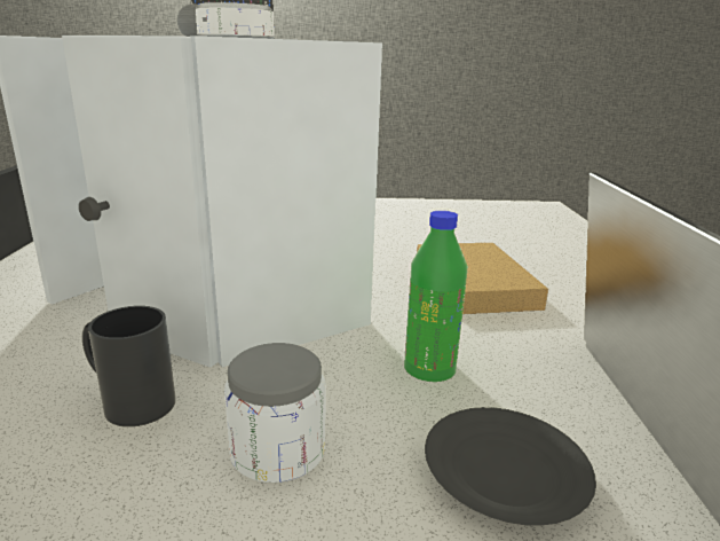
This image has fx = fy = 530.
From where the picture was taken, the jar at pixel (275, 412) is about 0.426 m away.
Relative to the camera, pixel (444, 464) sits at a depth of 0.468 m.
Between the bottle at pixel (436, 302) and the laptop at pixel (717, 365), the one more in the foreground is the laptop.
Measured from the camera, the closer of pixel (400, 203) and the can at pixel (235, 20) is the can at pixel (235, 20).
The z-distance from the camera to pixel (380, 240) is 1.070 m.
